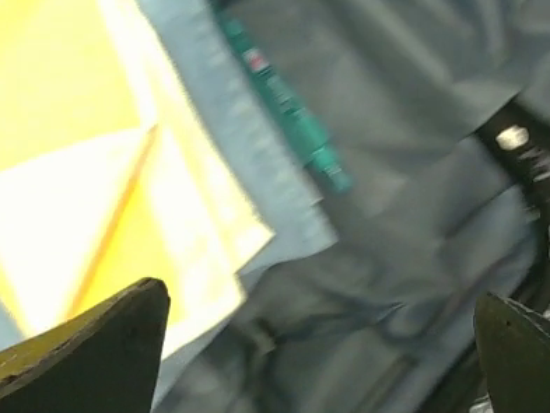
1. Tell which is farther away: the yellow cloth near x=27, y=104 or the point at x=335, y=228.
The point at x=335, y=228.
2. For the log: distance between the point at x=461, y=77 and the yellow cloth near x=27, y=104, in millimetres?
Roughly 299 mm.
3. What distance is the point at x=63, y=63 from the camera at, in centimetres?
Roughly 30.9 cm.
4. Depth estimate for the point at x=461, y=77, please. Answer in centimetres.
Roughly 41.5 cm.
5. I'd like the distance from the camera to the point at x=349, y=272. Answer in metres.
Roughly 0.446 m.
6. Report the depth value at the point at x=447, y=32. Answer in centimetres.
Roughly 42.3 cm.
